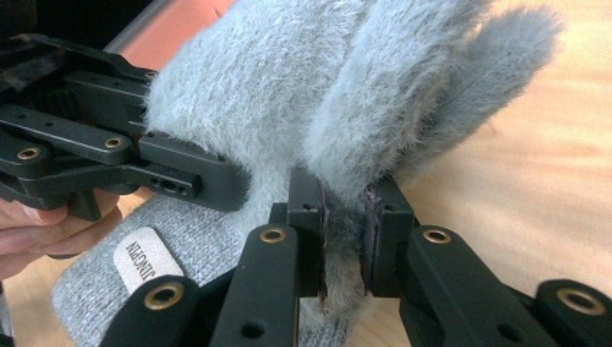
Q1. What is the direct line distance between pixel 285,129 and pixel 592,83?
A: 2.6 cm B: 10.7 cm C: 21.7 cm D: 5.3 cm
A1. C

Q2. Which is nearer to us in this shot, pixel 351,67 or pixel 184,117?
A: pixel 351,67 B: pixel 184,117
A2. A

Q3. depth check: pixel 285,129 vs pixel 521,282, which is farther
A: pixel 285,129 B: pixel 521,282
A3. B

